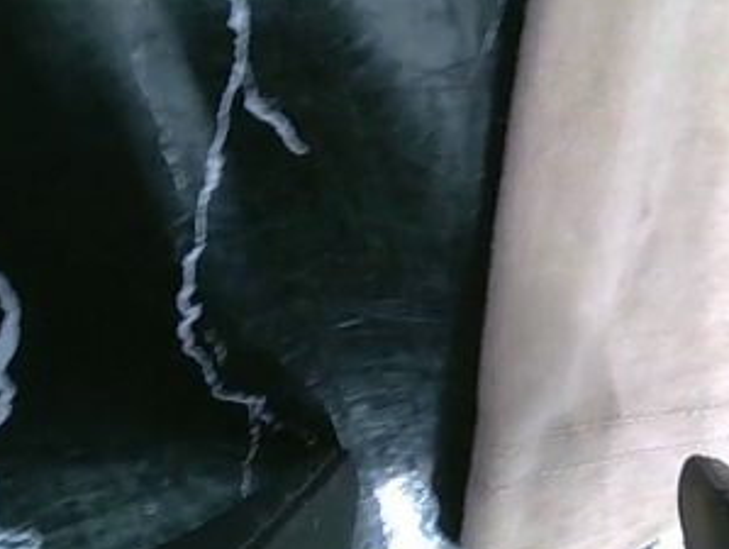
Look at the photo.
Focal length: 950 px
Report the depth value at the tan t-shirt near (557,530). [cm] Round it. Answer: 16 cm
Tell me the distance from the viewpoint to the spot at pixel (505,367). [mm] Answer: 149 mm
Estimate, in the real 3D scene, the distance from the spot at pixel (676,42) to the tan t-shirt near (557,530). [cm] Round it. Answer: 8 cm
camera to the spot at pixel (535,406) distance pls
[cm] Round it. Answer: 15 cm
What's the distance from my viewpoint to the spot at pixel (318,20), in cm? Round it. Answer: 12 cm
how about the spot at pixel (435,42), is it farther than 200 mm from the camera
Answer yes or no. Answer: No
